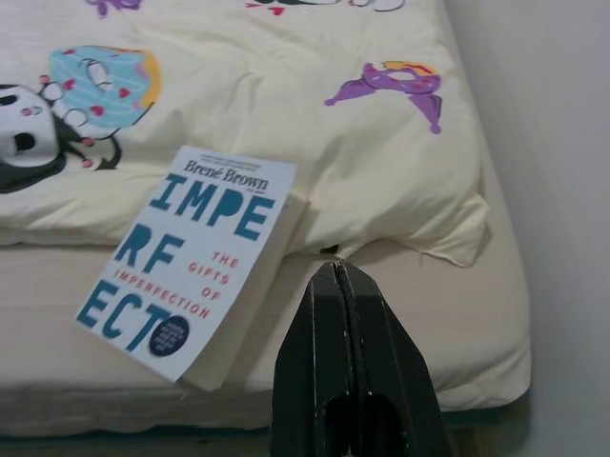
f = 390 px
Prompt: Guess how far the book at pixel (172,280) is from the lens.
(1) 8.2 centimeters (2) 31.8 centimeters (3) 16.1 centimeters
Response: 2

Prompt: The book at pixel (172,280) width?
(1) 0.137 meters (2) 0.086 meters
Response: 1

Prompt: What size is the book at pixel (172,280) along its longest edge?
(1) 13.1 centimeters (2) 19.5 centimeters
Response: 2

